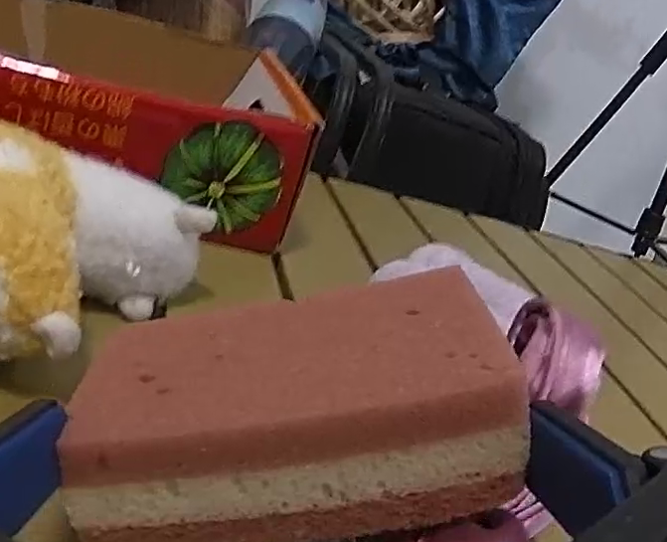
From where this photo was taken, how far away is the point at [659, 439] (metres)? 0.324
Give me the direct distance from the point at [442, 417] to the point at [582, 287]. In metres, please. 0.418
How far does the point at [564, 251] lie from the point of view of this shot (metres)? 0.587
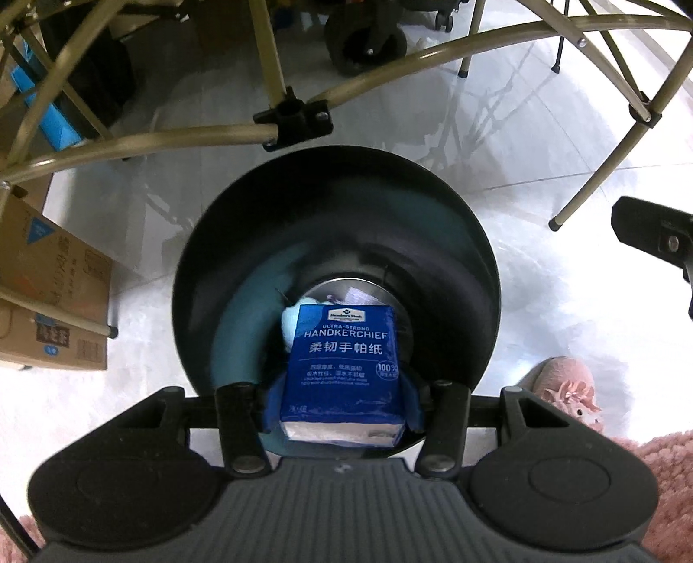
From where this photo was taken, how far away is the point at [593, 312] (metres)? 0.453
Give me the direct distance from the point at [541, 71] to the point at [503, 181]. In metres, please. 0.502
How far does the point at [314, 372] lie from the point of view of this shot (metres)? 0.137
